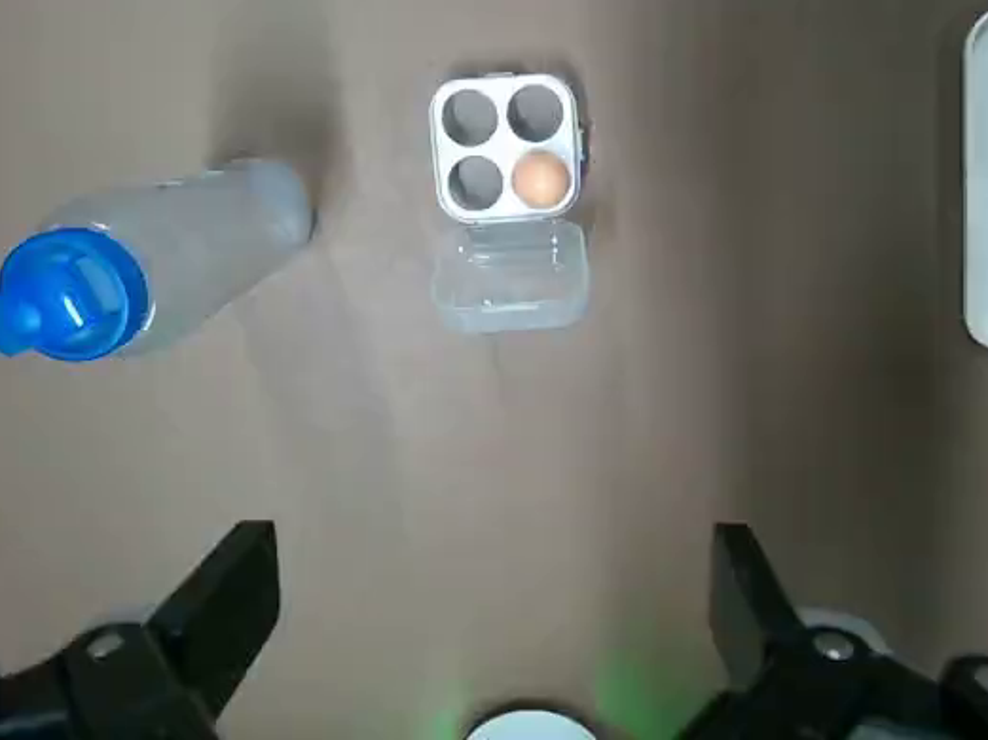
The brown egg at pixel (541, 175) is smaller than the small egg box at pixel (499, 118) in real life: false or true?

True

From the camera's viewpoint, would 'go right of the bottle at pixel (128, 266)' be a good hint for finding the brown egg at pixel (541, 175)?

Yes

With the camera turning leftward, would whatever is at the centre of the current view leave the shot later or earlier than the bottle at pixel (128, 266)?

Earlier

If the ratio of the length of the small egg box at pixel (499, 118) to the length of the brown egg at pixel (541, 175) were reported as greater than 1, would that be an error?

No

